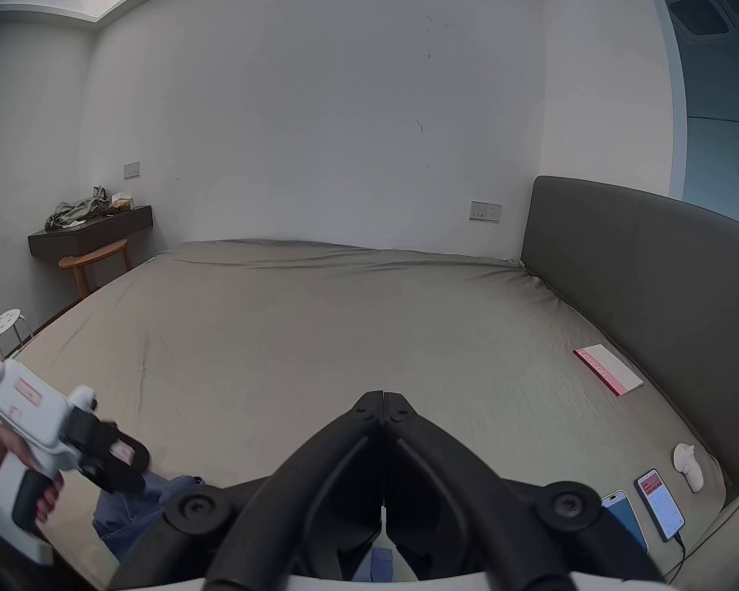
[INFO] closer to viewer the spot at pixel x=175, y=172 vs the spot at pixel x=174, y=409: spot at pixel x=174, y=409
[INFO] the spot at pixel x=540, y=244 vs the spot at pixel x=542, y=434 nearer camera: spot at pixel x=542, y=434
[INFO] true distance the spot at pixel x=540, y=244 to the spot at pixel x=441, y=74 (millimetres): 984
